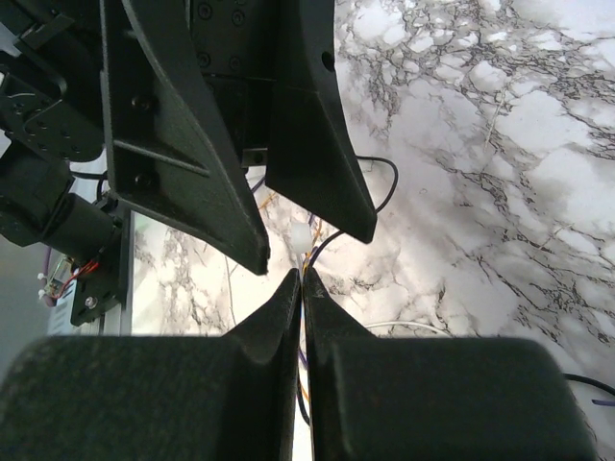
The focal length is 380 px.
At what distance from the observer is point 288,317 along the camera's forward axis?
0.309 ft

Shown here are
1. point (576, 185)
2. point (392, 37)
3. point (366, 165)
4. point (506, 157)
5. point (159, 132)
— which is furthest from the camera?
point (392, 37)

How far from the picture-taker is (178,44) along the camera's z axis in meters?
0.117

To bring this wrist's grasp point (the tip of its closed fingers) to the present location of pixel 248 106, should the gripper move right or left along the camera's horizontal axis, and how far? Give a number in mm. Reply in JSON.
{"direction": "left", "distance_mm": 23}

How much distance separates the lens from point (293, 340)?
0.258 ft

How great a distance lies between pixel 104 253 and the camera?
0.412 meters

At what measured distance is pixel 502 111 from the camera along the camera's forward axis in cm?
26.9

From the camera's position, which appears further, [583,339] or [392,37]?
[392,37]

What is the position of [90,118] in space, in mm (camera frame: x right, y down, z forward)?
(-135, -70, 231)

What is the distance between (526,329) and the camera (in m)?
0.190

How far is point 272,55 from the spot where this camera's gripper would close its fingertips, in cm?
10.3

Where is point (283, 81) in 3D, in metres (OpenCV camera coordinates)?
(-0.011, -0.065, 0.163)

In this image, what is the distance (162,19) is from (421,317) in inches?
7.48

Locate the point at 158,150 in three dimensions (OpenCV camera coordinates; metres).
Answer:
(-0.053, -0.029, 0.132)

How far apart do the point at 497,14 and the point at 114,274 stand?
0.435m

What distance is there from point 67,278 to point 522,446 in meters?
0.501

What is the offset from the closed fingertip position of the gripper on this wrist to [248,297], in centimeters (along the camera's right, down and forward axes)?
(-4.1, 3.2, 14.2)

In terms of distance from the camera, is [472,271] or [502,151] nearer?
[472,271]

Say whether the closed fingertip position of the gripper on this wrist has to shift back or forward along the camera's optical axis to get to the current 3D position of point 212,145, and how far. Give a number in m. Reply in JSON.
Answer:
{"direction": "back", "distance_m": 0.036}

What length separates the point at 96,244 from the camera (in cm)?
40.9

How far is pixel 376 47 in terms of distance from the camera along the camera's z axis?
39.0cm

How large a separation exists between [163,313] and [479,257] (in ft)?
0.842

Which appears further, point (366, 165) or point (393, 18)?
point (393, 18)

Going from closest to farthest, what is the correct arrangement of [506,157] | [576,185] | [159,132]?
[159,132]
[576,185]
[506,157]

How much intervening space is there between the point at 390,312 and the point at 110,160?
17.0cm

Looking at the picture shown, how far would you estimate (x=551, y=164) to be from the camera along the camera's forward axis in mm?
230

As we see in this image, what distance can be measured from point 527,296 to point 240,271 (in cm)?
20.5
